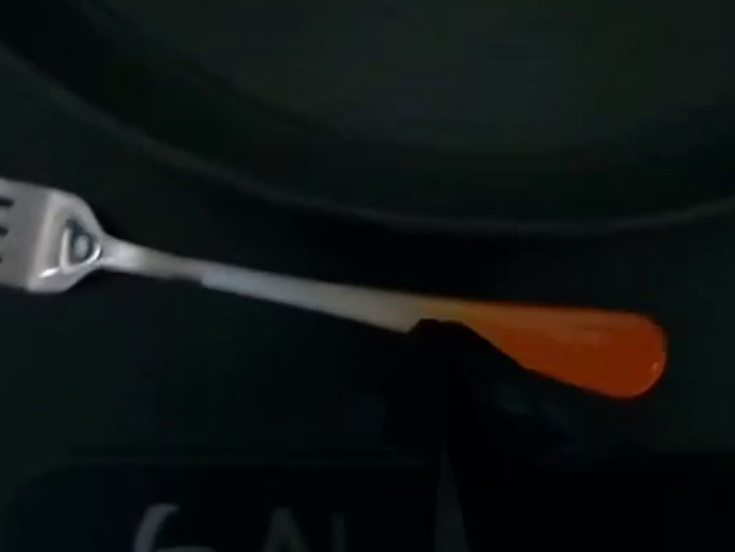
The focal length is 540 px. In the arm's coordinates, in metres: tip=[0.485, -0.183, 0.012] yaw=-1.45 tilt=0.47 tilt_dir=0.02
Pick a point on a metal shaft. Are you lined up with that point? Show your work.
Metal shaft: pixel (363, 303)
Where the gripper would land: (445, 350)
Offset right in the image ≈ -0.017 m
Offset up in the image ≈ 0.010 m
Image right, in the arm's axes = (cos(yaw), sin(yaw)) = (cos(-1.45), sin(-1.45)) = (0.121, -0.993)
Image up, in the arm's axes = (-sin(yaw), cos(yaw)) = (0.993, 0.121)
Move = offset right × image right + offset up × image up = -0.017 × (0.121, -0.993) + 0.010 × (0.993, 0.121) = (0.008, 0.018) m
New position = tip + move = (0.485, -0.183) + (0.008, 0.018) = (0.493, -0.165) m
Length of the move = √(0.008² + 0.018²) = 0.01970 m
Lined up (within 0.02 m)? 0.01970 < 0.02, so yes
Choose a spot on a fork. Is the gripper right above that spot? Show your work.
Fork: pixel (281, 288)
Where the gripper would land: (445, 350)
Offset right in the image ≈ -0.035 m
Offset up in the image ≈ 0.013 m
Image right, in the arm's axes = (cos(yaw), sin(yaw)) = (cos(-1.45), sin(-1.45)) = (0.121, -0.993)
Image up, in the arm's axes = (-sin(yaw), cos(yaw)) = (0.993, 0.121)
Move = offset right × image right + offset up × image up = -0.035 × (0.121, -0.993) + 0.013 × (0.993, 0.121) = (0.009, 0.036) m
New position = tip + move = (0.485, -0.183) + (0.009, 0.036) = (0.494, -0.147) m
Length of the move = √(0.009² + 0.036²) = 0.037 m
Lined up (within 0.02 m)? 0.037 ≥ 0.02, so no
